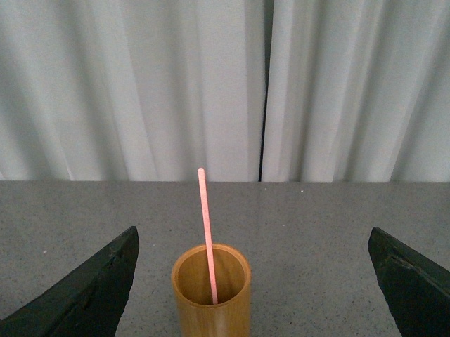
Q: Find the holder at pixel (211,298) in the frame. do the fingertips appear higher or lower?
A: In the frame, the fingertips appear higher than the holder at pixel (211,298).
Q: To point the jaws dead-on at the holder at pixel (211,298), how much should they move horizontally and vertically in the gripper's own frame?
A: It's 25 millimeters to the left and 233 millimeters down in the gripper's frame.
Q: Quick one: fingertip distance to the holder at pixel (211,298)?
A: It's 273 millimeters.
